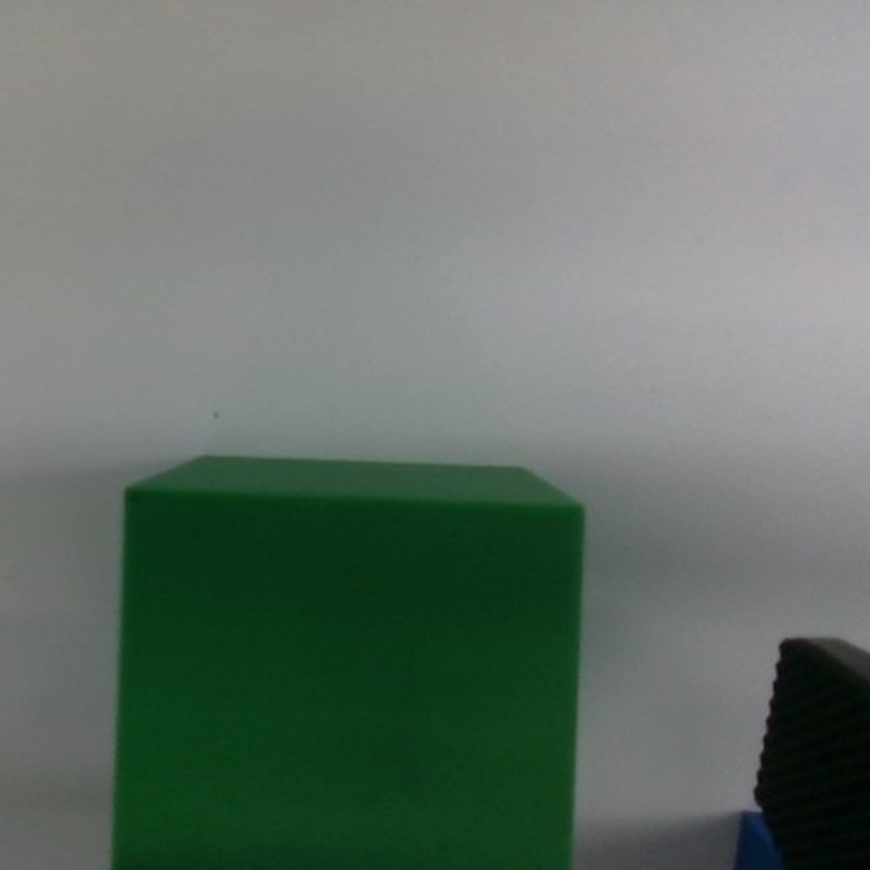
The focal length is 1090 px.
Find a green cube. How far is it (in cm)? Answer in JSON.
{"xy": [354, 624], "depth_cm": 12.3}
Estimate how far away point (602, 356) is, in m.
0.167
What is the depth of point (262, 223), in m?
0.171
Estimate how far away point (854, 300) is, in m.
0.164
